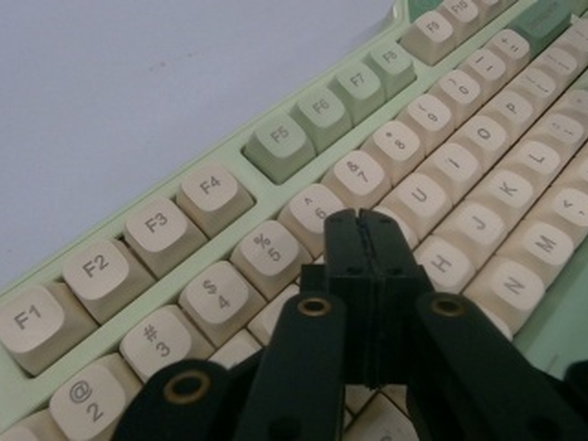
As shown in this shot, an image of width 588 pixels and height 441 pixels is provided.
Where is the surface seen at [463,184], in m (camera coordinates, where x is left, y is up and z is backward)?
(-0.057, 0.012, -0.130)

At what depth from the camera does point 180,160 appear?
17.6cm

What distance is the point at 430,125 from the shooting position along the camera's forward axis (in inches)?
5.42

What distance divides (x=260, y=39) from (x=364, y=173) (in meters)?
0.13

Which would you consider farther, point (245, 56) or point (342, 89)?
point (245, 56)

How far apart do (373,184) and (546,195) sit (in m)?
0.06

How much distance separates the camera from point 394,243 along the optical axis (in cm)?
8.4

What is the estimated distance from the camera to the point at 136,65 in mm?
209

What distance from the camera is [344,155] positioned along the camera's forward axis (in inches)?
5.40

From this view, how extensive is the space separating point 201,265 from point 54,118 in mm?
128

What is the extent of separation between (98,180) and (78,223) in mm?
21

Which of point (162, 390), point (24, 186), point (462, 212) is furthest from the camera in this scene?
point (24, 186)

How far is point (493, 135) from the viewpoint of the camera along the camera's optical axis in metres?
0.14

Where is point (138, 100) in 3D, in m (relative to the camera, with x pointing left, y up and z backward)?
(0.075, 0.058, -0.196)

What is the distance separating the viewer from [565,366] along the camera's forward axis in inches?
3.94

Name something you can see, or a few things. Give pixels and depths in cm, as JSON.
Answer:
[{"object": "keyboard", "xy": [493, 166], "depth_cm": 13.9}]

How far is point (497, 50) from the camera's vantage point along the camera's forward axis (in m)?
0.16

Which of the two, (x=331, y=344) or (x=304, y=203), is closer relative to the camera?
(x=331, y=344)
